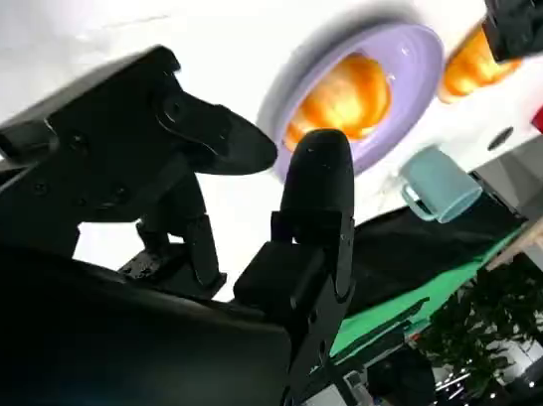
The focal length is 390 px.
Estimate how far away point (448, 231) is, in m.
0.894
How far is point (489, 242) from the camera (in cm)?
87.7
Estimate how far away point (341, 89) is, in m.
0.325
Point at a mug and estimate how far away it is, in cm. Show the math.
Position in the image: (448, 191)
Edge pixels: (408, 160), (461, 213)
Size in pixels = √((461 - 408)² + (213 - 160)²) = 75 px
Actual size ≈ 11.0 cm
Depth = focal length · actual size / size in pixels = 390 · 11.0 / 75 = 57.2 cm
